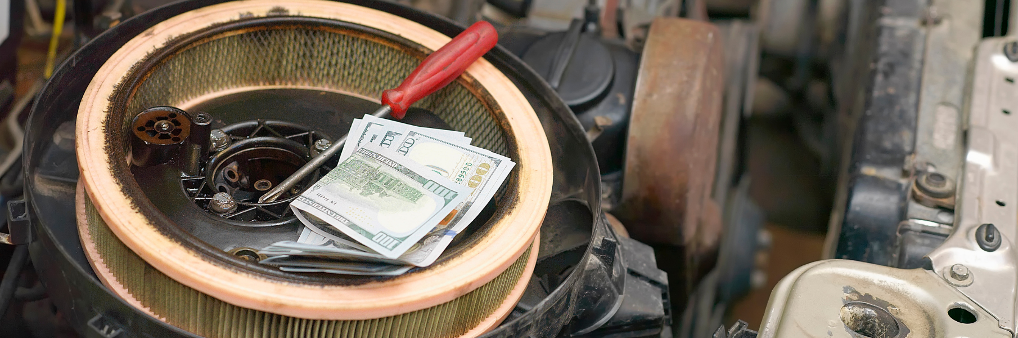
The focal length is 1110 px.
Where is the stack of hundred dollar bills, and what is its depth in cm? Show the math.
Position in the image: (391, 201)
Opposite edges: (262, 262), (492, 152)
Apparent size = √((492 - 262)² + (262 - 152)²) = 255 px
Actual size ≈ 13.3 cm
Depth = focal length × actual size / apparent size = 1110 × 13.3 / 255 = 57.9 cm
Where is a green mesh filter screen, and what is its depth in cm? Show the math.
Position in the image: (311, 70)
Opposite edges: (122, 86), (495, 107)
Apparent size = √((495 - 122)² + (107 - 86)²) = 374 px
Actual size ≈ 22.9 cm
Depth = focal length × actual size / apparent size = 1110 × 22.9 / 374 = 68.0 cm
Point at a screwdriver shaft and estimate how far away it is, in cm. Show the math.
Position in the image: (312, 164)
Opposite edges: (258, 202), (389, 106)
Apparent size = √((389 - 258)² + (202 - 106)²) = 162 px
Actual size ≈ 8.9 cm
Depth = focal length × actual size / apparent size = 1110 × 8.9 / 162 = 61.0 cm
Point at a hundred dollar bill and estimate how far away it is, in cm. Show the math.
Position in the image: (382, 199)
Opposite edges: (290, 203), (461, 201)
Apparent size = √((461 - 290)² + (203 - 201)²) = 171 px
Actual size ≈ 8.9 cm
Depth = focal length × actual size / apparent size = 1110 × 8.9 / 171 = 57.8 cm
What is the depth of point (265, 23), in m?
0.66
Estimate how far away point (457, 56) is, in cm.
66.7
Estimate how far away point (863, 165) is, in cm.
74.8
